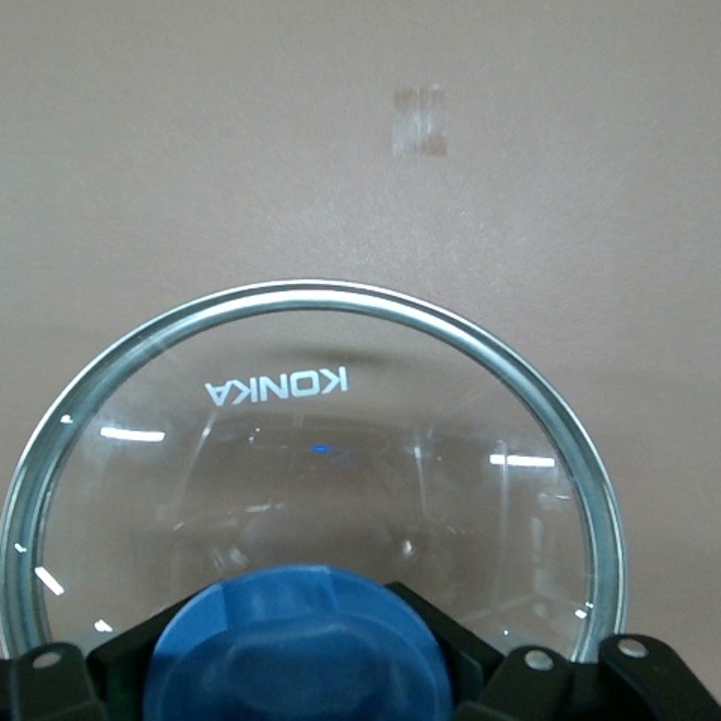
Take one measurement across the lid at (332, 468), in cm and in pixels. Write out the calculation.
Physical span ≈ 16.4 cm
Endpoints: (19, 466), (605, 471)
Span in pixels = √((605 − 19)² + (471 − 466)²) = 586 px
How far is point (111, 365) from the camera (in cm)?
15.9
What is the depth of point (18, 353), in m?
0.262
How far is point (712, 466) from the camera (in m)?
0.253
